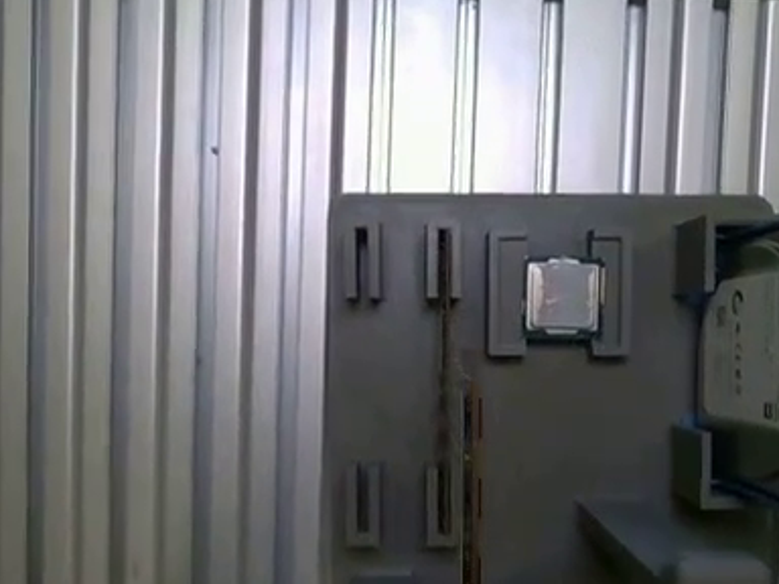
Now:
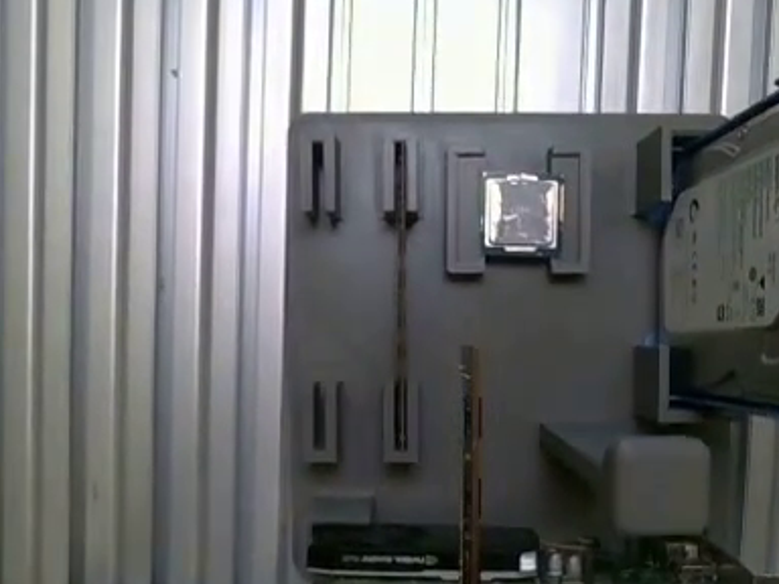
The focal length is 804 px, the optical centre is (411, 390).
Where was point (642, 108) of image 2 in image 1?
[680, 187]
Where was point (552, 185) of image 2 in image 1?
[593, 269]
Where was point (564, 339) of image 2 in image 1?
[603, 418]
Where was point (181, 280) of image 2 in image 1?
[221, 358]
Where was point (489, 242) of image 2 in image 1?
[531, 325]
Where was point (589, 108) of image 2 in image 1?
[627, 184]
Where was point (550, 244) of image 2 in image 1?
[591, 327]
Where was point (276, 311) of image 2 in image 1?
[316, 389]
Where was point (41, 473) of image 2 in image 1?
[81, 549]
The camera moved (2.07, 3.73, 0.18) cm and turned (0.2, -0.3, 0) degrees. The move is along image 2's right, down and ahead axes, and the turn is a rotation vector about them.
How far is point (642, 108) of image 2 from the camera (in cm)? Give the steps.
Match in image 1: (680, 187)
Lens distortion: small
Without the rotation = (680, 187) rotated by (-0.2, 0.3, 0) degrees = (684, 190)
Parallax in y = 190 − 108 = 82 px
Pixels from centre = 190 − 390 = -200 px
Depth = (focal length × move down − pixels from centre × move ahead) / parallax = (804 × 3.73 − (-200) × 0.18) / 82 = (2998.92 − (-36)) / 82 = 3034.92 / 82 = 37.0 cm
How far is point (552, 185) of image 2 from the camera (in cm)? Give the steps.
Match in image 1: (593, 269)
Lens distortion: small
Without the rotation = (593, 269) rotated by (-0.2, 0.3, 0) degrees = (597, 272)
Parallax in y = 272 − 185 = 87 px
Pixels from centre = 272 − 390 = -118 px
Depth = (focal length × move down − pixels from centre × move ahead) / parallax = (804 × 3.73 − (-118) × 0.18) / 87 = (2998.92 − (-21.24)) / 87 = 3020.16 / 87 = 34.7 cm
